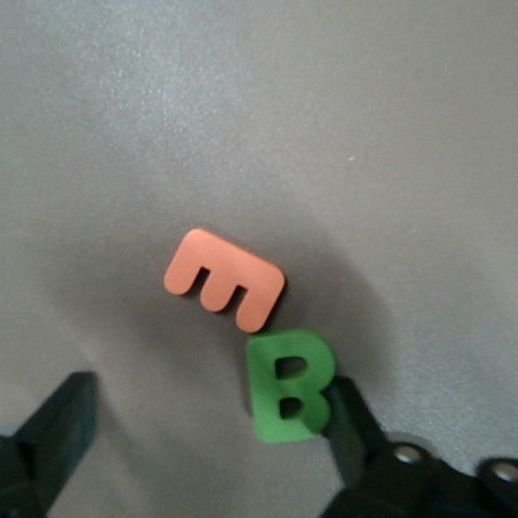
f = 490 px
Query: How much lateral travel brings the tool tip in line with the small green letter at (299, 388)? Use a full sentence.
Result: The lateral offset of the small green letter at (299, 388) from the gripper fingertips is 27 millimetres right.
